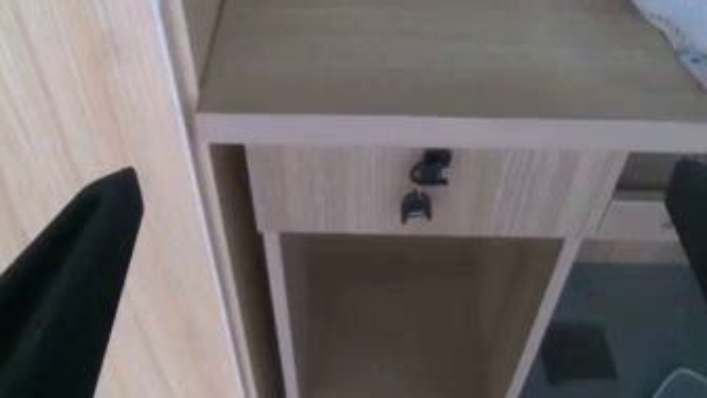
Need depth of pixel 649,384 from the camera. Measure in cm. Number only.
110

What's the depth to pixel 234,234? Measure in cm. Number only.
63

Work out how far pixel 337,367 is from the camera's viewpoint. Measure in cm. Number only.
99

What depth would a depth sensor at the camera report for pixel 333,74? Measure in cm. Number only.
51

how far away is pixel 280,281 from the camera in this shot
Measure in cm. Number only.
68

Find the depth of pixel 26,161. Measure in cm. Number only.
52

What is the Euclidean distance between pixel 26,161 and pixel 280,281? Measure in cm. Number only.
26

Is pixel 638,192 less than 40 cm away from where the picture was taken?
Nope.

